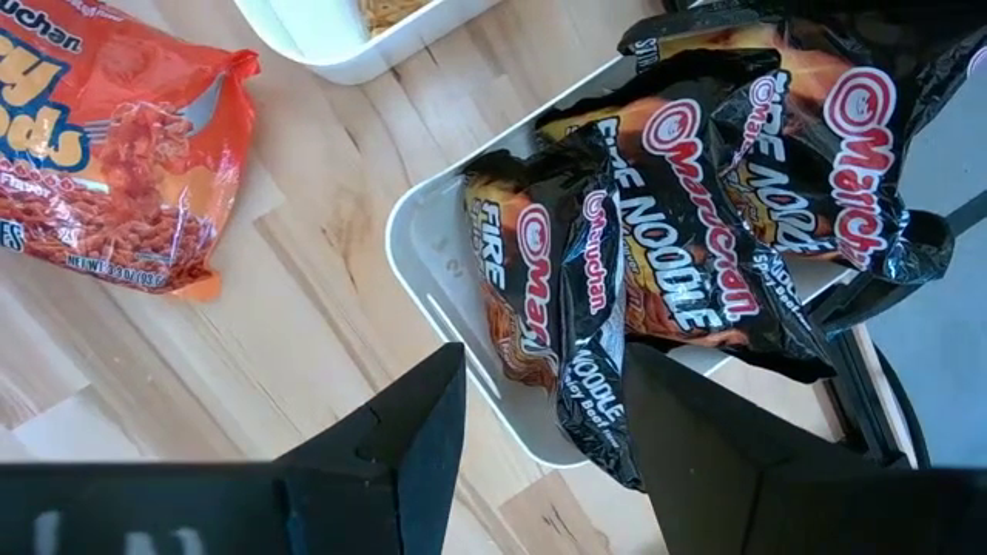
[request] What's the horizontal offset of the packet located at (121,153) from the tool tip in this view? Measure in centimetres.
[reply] Left 16.1 cm.
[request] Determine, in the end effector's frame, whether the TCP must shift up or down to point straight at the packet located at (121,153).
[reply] Up.
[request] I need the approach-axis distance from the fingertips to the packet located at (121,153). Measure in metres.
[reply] 0.103 m.
